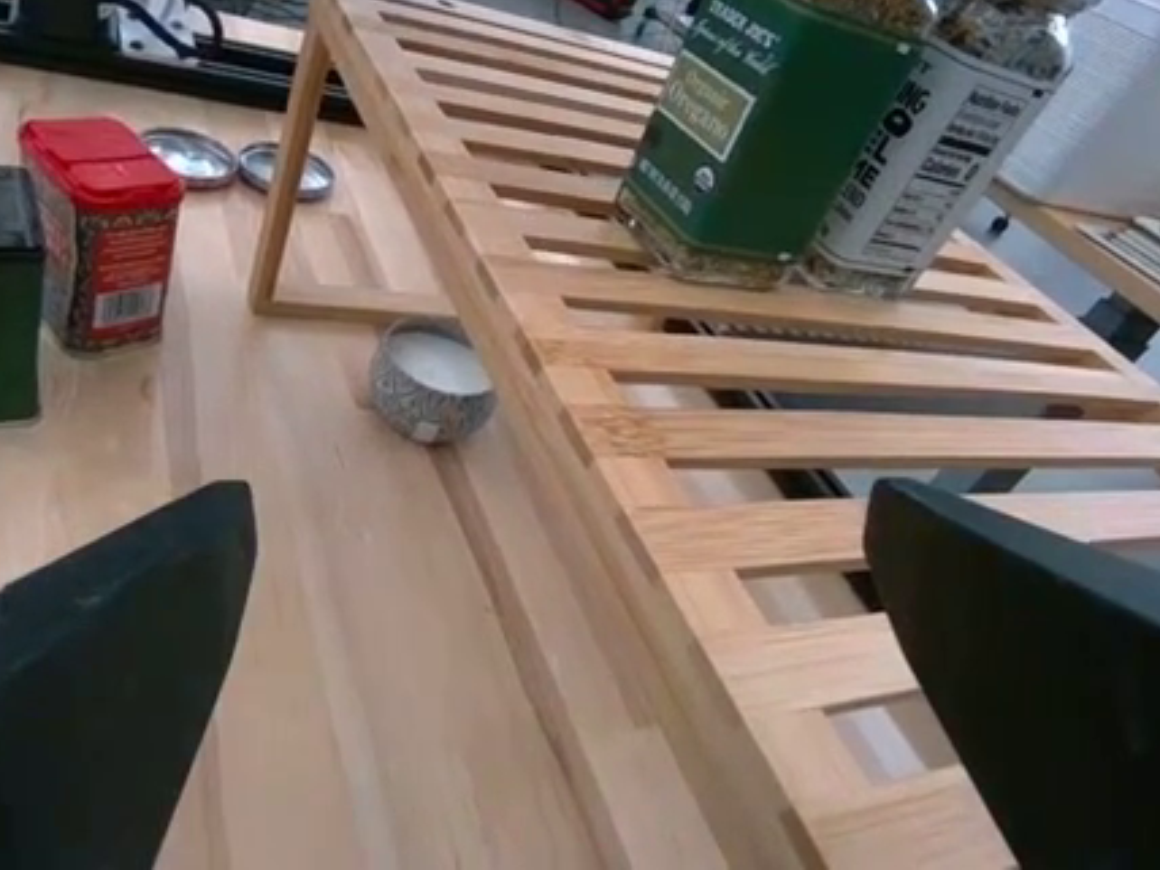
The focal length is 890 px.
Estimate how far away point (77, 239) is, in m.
0.348
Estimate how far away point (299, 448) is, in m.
0.385
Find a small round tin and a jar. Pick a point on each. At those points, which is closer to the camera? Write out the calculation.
Small round tin: pixel (215, 174), depth ≈ 53.2 cm
Jar: pixel (817, 12), depth ≈ 19.9 cm
Depths: 19.9 < 53.2
Answer: jar
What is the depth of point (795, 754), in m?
0.127
